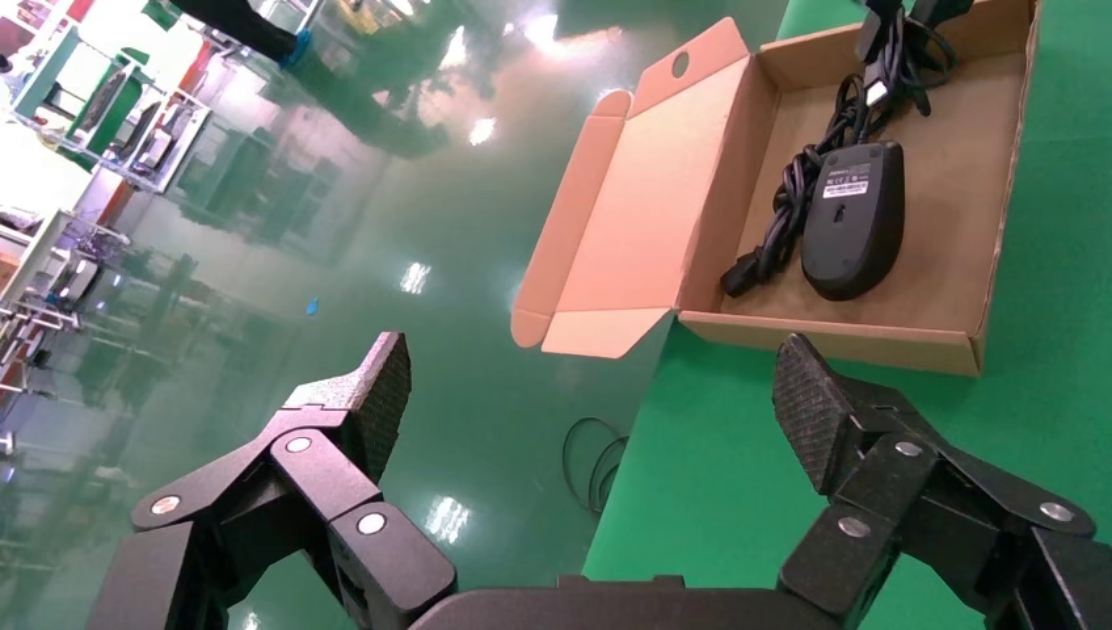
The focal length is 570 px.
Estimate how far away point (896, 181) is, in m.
0.36
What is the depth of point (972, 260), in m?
0.35
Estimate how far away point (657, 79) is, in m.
0.58
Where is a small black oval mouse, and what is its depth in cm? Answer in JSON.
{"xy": [854, 218], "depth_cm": 36.6}
